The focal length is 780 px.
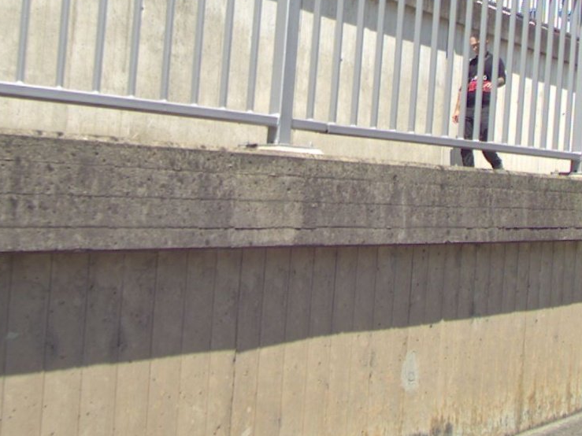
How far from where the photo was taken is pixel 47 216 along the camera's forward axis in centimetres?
226

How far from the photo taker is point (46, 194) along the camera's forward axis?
224 cm

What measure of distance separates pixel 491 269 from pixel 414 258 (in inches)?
25.5

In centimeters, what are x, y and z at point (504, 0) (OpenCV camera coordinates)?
(110, -109, 406)

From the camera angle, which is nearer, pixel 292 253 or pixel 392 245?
pixel 292 253

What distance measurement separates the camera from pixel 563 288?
14.7ft

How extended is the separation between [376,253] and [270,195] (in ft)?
2.45

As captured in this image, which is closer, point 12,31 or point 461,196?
point 461,196

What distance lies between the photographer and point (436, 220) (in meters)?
3.48

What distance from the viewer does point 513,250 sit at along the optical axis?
4.12 metres

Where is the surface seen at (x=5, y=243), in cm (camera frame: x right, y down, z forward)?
(-80, 7, 216)

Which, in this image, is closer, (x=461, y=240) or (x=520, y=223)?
(x=461, y=240)

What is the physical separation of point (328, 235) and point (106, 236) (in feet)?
3.20

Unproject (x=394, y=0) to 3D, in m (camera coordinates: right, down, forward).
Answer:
(0.45, -0.92, 3.43)

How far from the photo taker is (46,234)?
2.24 metres

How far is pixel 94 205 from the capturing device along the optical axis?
7.72ft

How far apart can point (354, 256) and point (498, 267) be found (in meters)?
1.10

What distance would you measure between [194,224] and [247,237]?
0.78 ft

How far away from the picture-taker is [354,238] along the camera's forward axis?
3.15m

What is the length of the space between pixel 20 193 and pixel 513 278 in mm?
2745

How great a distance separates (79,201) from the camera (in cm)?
231

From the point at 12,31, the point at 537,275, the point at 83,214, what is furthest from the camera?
the point at 12,31

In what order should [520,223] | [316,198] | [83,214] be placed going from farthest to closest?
1. [520,223]
2. [316,198]
3. [83,214]
